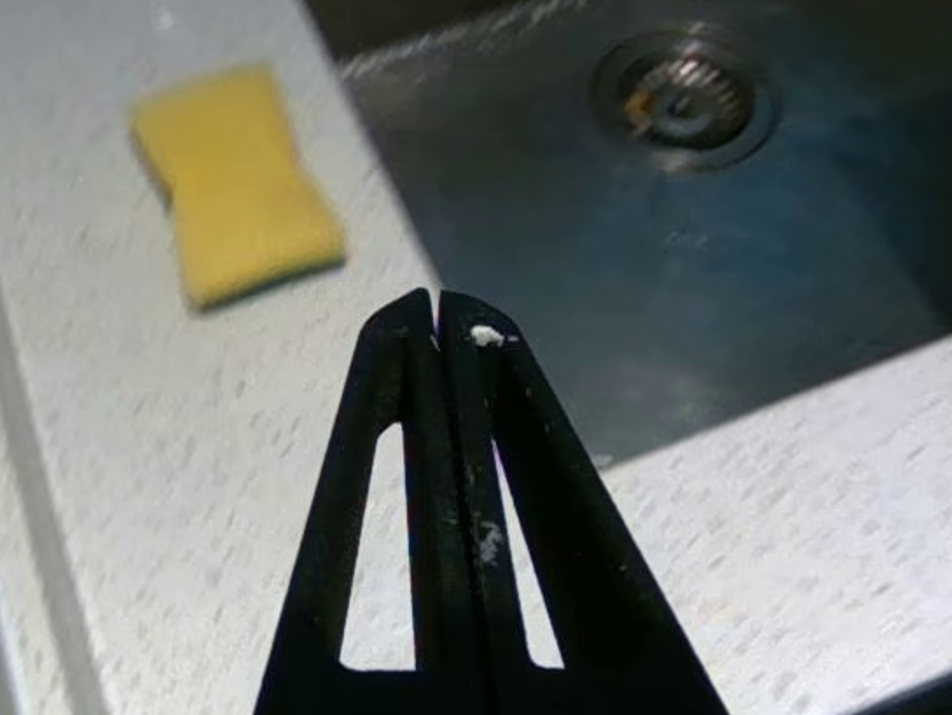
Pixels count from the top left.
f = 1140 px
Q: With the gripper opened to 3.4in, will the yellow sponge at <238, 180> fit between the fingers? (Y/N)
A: Y
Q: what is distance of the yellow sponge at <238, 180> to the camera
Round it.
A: 17in
